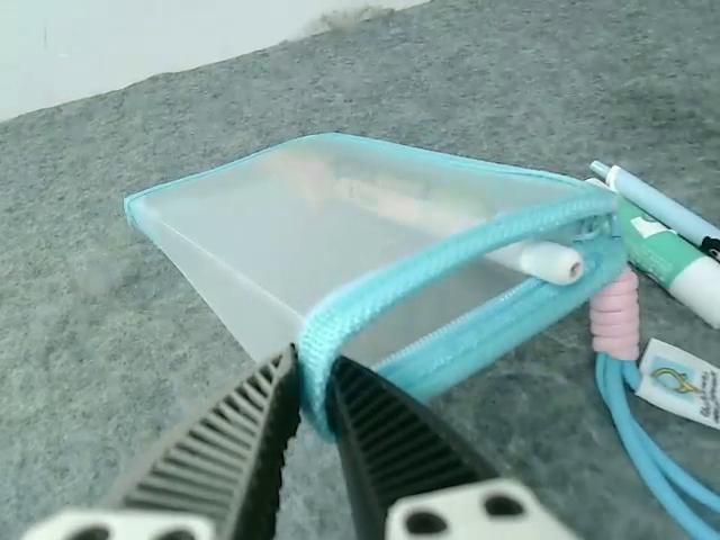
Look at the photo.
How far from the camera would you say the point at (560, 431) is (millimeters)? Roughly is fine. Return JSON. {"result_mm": 173}
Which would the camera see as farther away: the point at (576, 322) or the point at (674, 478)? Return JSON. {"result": "point at (576, 322)"}
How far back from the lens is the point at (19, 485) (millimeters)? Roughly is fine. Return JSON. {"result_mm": 199}
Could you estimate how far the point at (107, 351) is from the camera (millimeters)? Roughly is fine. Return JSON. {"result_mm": 228}
